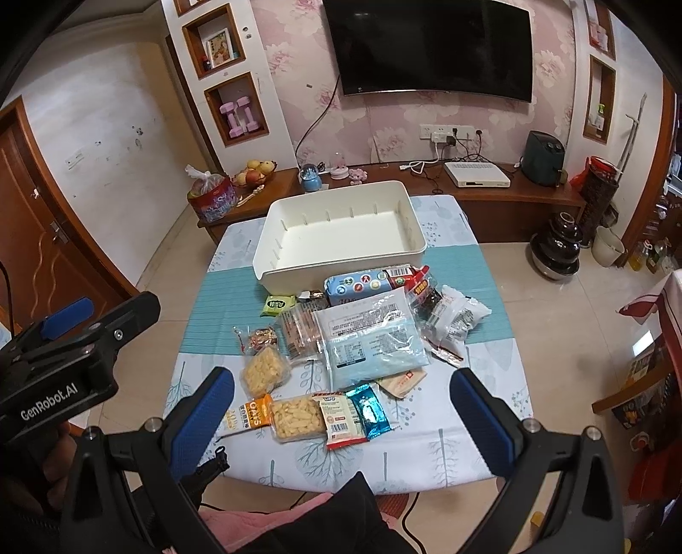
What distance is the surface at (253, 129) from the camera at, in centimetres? roughly 119.1 centimetres
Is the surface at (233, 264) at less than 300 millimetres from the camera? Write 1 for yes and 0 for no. 0
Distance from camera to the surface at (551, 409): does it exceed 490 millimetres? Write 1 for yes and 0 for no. 1
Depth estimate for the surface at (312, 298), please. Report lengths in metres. roughly 0.454 metres
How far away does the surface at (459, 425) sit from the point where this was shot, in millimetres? roughly 315 millimetres
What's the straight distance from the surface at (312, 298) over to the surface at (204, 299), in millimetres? roughly 299 millimetres
